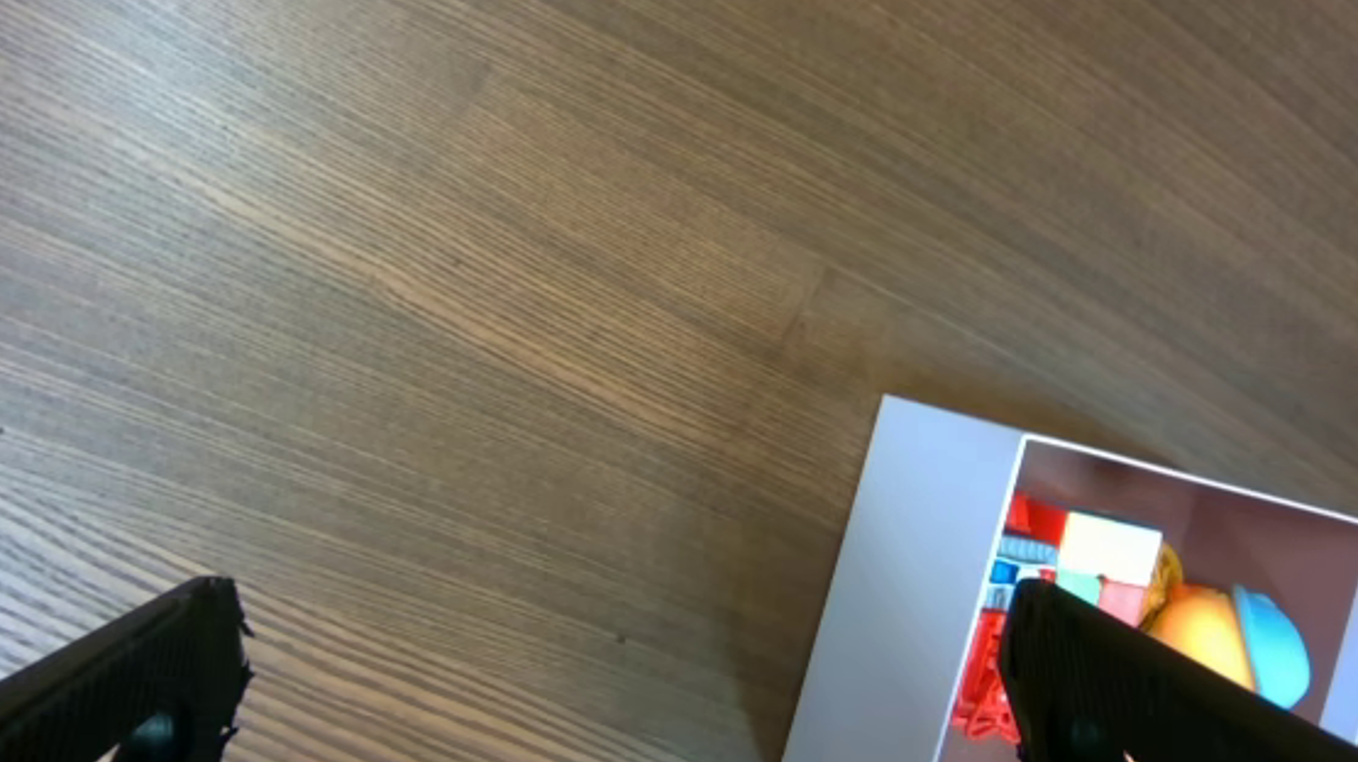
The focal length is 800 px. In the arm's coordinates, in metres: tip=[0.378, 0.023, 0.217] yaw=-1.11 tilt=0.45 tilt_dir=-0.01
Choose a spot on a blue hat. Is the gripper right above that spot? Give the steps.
Blue hat: at (1273, 643)
Going straight down, the gripper lands at: (500, 391)
Gap right in the image: about 0.324 m
Gap up in the image: about -0.107 m
Image right, in the arm's axes = (cos(yaw), sin(yaw)) = (cos(-1.11), sin(-1.11)) = (0.445, -0.896)
Image up, in the arm's axes = (-sin(yaw), cos(yaw)) = (0.896, 0.445)
Move = gap right * image right + gap up * image up = 0.324 * (0.445, -0.896) + (-0.107) * (0.896, 0.445) = (0.048, -0.338) m
New position = tip + move = (0.378, 0.023) + (0.048, -0.338) = (0.426, -0.315) m
Distance to move = sqrt(0.048^2 + (-0.338)^2) = 0.341 m
Lined up (within 0.02 m)? 0.341 >= 0.02, so no
